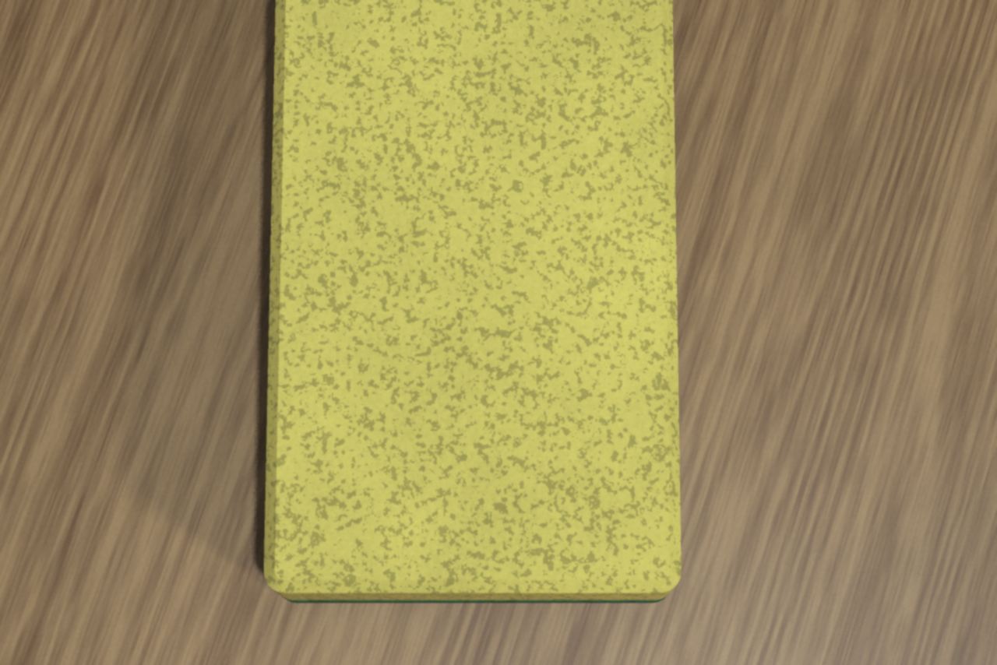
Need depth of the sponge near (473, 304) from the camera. It's about 38.6cm away.
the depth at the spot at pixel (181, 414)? Estimated at 40.9cm.
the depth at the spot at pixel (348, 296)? Approximately 38.7cm.
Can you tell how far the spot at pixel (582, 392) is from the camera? I'd say 38.3cm.
